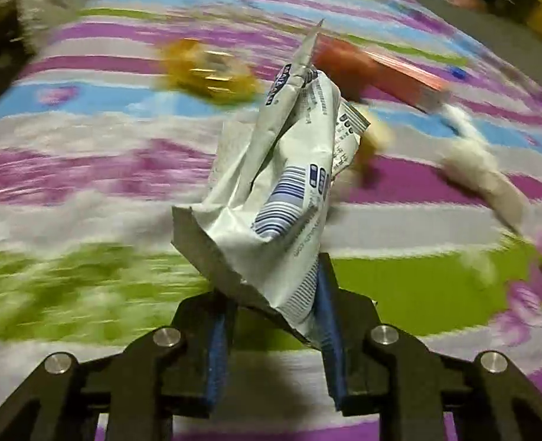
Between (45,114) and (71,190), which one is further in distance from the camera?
(45,114)

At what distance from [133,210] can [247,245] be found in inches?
5.75

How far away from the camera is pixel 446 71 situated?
55.5cm

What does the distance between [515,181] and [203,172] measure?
0.32 m

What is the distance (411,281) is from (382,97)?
296 millimetres

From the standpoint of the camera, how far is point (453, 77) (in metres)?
0.54

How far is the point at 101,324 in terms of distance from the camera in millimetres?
164

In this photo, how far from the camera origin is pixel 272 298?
0.10 meters

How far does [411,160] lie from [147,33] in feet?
1.29

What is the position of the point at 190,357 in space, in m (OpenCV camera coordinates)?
(-0.018, 0.031, 0.076)

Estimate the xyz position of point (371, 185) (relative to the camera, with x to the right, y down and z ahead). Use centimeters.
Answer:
(7.9, -2.7, 27.9)

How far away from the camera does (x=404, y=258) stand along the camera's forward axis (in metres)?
0.23

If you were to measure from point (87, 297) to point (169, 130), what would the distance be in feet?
0.54

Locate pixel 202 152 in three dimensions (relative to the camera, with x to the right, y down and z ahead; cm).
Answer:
(-5.3, -5.2, 27.3)

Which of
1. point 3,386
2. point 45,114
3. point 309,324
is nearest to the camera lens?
point 309,324

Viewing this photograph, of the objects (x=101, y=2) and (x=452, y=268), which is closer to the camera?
(x=452, y=268)

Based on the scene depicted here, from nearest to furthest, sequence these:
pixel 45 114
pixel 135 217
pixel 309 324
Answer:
pixel 309 324 < pixel 135 217 < pixel 45 114

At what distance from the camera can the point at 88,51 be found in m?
0.38

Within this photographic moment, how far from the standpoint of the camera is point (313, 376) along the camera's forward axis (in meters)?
0.17

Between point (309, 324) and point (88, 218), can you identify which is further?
point (88, 218)

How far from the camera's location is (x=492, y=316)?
0.651ft

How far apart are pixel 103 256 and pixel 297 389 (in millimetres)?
125

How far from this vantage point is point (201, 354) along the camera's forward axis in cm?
7.7
